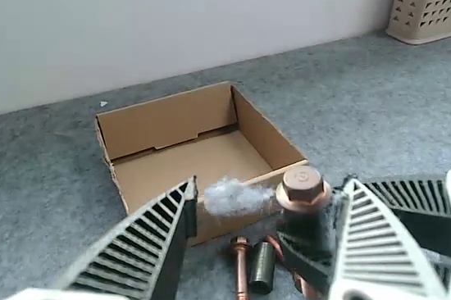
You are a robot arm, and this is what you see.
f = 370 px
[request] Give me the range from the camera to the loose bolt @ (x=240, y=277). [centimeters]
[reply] 27.7 centimeters
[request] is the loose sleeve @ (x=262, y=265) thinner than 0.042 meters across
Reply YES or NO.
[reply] YES
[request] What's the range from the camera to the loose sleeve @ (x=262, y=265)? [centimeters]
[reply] 27.7 centimeters
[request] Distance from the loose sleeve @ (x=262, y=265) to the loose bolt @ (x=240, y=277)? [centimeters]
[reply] 1.9 centimeters
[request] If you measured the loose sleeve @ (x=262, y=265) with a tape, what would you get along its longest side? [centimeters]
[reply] 3.7 centimeters
